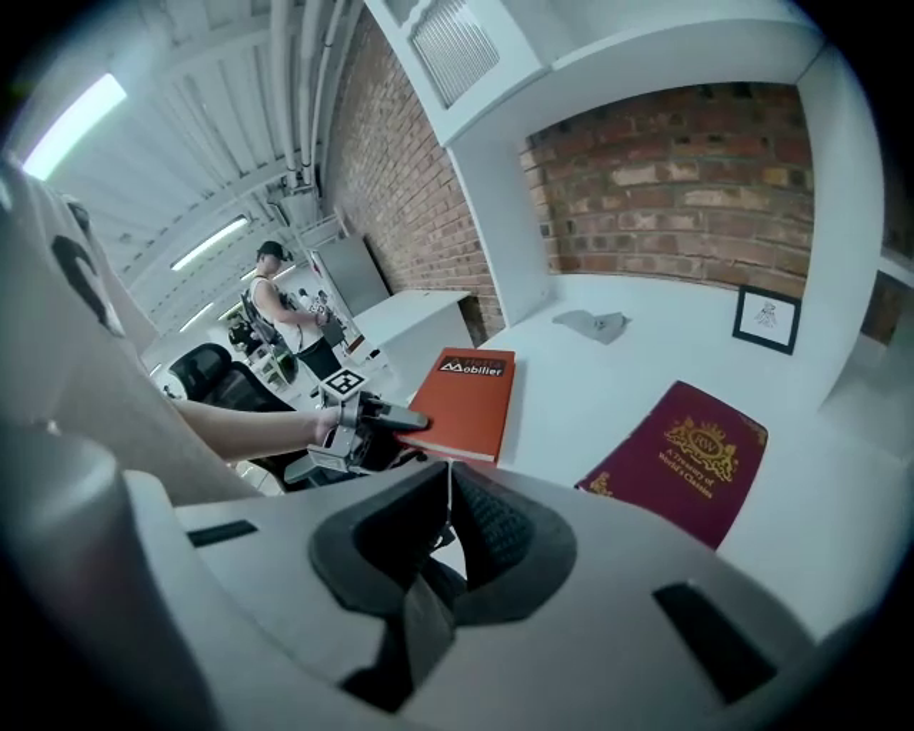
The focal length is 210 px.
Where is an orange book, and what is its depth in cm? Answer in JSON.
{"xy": [467, 403], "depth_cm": 37.5}
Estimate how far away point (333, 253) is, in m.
2.001
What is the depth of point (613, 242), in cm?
49.2
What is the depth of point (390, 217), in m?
1.462
